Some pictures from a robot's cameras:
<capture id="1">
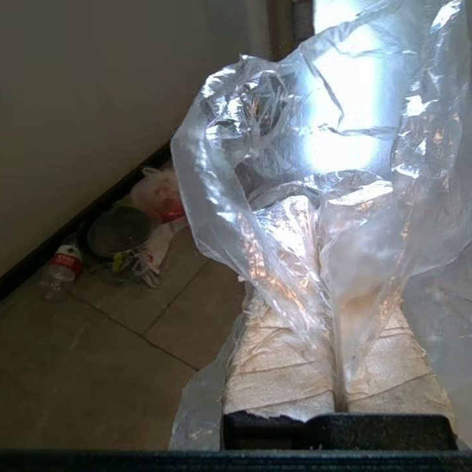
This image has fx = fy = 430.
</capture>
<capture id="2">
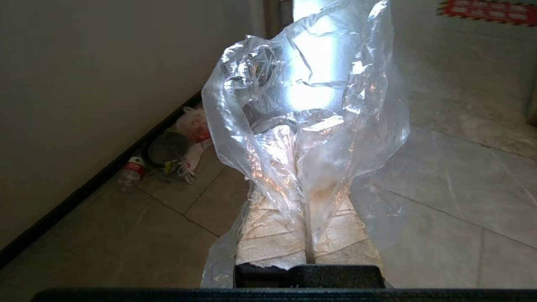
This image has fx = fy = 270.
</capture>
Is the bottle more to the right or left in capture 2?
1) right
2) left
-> 2)
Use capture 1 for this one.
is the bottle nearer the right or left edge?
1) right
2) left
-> 2)
